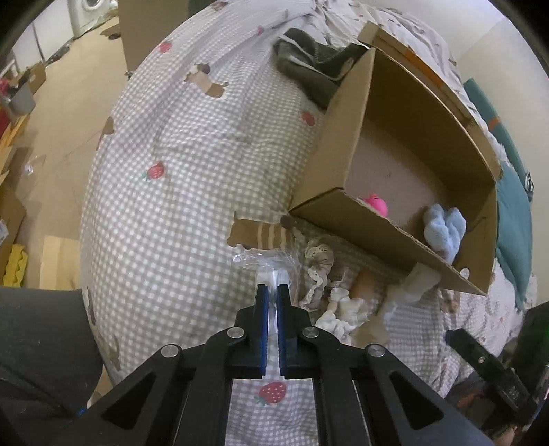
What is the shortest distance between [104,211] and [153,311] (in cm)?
9.8

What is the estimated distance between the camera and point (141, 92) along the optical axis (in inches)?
6.99

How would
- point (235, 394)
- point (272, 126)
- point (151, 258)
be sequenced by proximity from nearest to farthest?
point (235, 394)
point (151, 258)
point (272, 126)

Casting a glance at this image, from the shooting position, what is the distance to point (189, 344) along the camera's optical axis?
130 mm

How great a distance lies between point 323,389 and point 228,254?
139mm

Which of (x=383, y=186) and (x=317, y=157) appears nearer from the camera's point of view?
(x=317, y=157)

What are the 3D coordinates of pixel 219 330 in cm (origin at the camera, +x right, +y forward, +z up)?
(-4.1, 14.1, -8.0)

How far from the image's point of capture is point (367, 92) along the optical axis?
5.06 inches

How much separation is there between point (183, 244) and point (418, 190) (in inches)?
12.38

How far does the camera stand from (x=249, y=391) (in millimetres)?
121

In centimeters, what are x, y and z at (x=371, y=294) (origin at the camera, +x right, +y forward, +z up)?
(10.5, 20.4, -7.6)

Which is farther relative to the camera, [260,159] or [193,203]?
[260,159]

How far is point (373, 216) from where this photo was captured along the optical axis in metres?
0.13

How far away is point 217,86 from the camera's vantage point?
0.22 m

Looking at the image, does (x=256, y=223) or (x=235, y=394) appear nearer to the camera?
(x=235, y=394)

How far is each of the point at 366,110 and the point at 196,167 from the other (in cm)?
22.7

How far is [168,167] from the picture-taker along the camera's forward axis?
0.18 meters

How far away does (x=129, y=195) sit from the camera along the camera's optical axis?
0.16 m

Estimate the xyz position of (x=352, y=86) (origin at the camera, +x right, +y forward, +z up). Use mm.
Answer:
(75, 166, 133)

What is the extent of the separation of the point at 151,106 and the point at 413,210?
35.5 centimetres

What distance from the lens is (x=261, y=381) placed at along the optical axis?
124mm

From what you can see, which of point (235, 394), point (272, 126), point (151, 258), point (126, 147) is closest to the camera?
point (235, 394)

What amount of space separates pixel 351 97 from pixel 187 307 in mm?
222
